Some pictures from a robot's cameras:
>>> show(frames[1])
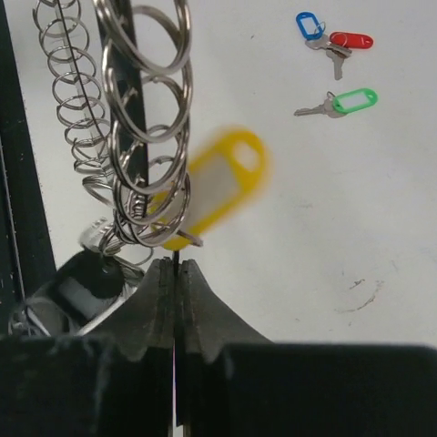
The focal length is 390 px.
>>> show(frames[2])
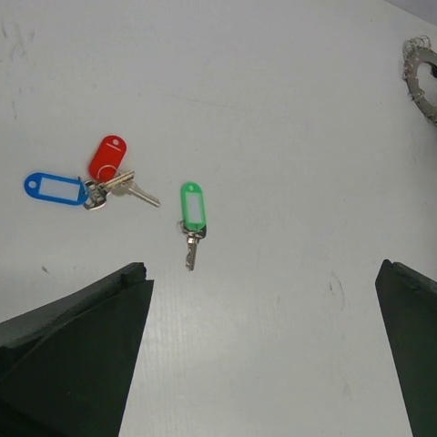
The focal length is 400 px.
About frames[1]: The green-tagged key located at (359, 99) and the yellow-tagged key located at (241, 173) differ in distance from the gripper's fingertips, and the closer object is the yellow-tagged key.
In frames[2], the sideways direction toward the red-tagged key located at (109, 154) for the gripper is left.
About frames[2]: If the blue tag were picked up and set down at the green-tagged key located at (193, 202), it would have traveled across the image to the right.
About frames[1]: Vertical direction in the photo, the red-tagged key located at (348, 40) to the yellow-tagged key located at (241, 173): down.
